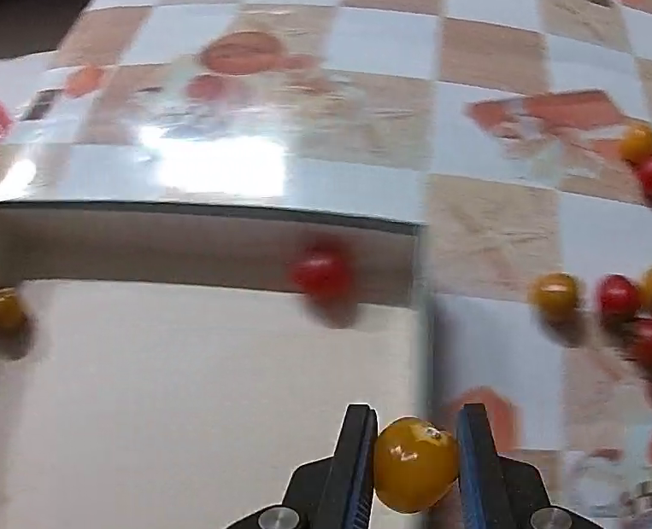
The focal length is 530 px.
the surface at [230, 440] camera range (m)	0.196
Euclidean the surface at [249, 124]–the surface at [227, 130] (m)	0.012
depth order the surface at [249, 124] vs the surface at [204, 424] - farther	surface at [249, 124]
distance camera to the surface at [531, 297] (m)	0.218
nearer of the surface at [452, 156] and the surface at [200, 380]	surface at [200, 380]
